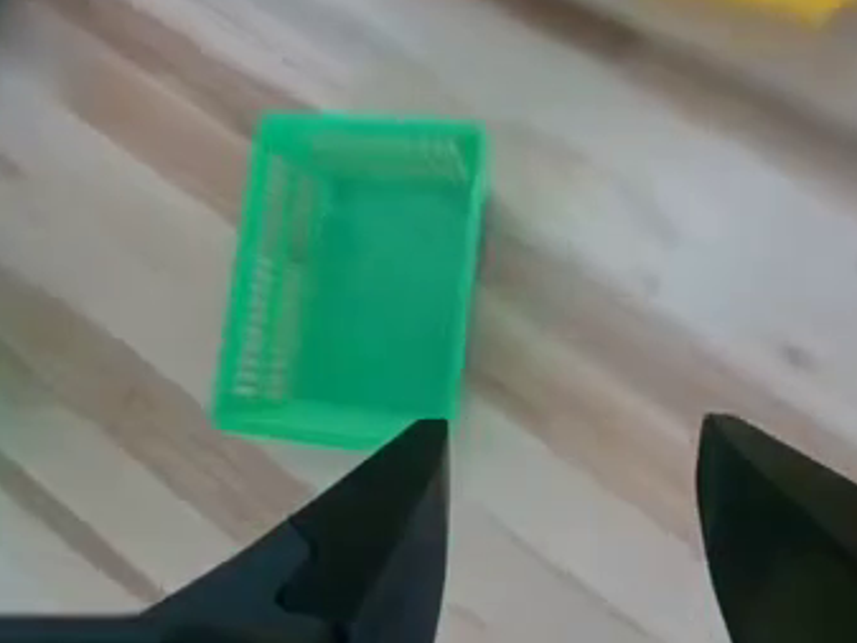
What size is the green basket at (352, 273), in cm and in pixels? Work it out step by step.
Real size ≈ 15.1 cm
Opposite edges: (330, 446), (373, 118)
Apparent size = √((373 - 330)² + (446 - 118)²) = 331 px
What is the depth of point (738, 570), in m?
0.091
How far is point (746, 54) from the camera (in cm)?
39.1
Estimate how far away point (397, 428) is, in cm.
38.9
